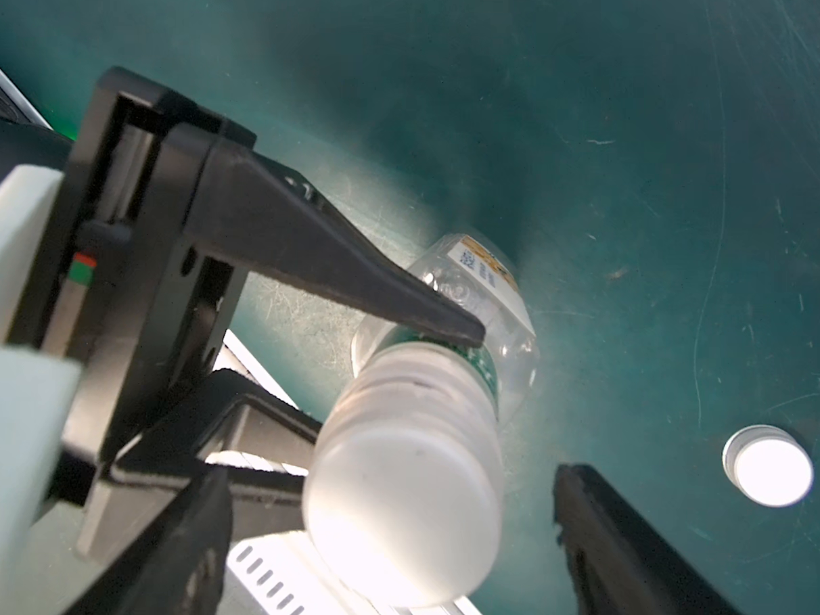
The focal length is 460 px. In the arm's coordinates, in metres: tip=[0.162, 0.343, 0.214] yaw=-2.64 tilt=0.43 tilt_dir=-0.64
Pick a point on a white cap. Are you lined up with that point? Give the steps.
White cap: pixel (403, 513)
Going straight down, the gripper lands at: (387, 500)
Gap right in the picture ≈ 0.004 m
Gap up in the picture ≈ 0.003 m
Picture right, in the arm's axes = (cos(yaw), sin(yaw)) = (cos(-2.64), sin(-2.64)) = (-0.877, -0.481)
Picture up, in the arm's axes = (-sin(yaw), cos(yaw)) = (0.481, -0.877)
Move = gap right × picture right + gap up × picture up = 0.004 × (-0.877, -0.481) + 0.003 × (0.481, -0.877) = (-0.002, -0.005) m
Goal = tip + move = (0.162, 0.343) + (-0.002, -0.005) = (0.160, 0.338) m
Length of the move = √((-0.002)² + (-0.005)²) = 0.005 m
Lined up (within 0.02 m)? 0.005 < 0.02, so yes
